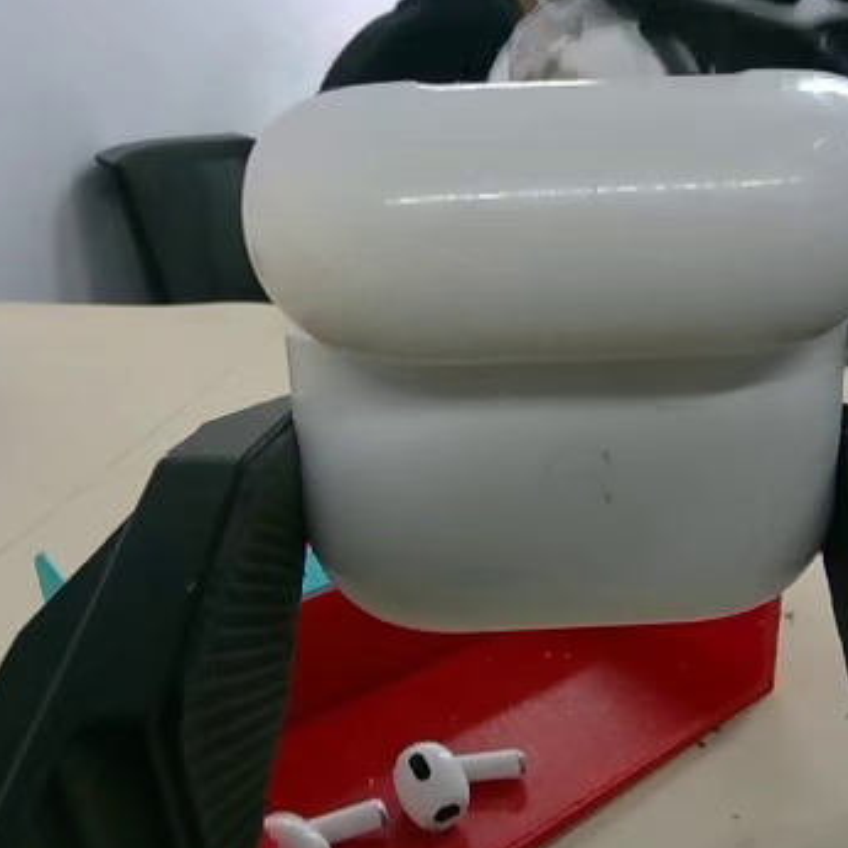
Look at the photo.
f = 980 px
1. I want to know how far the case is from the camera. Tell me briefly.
About 3 inches from the camera.
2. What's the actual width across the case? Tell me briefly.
I'd say 2 inches.
